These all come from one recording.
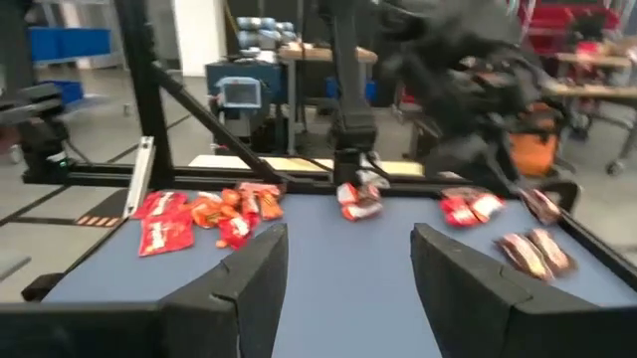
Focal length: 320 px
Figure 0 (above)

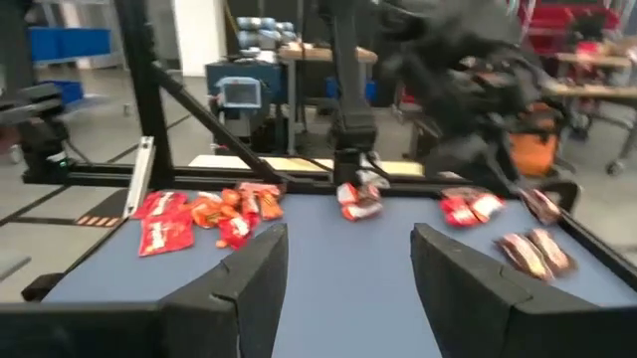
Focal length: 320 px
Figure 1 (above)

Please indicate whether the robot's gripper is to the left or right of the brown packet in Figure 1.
left

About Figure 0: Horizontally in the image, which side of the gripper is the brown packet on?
right

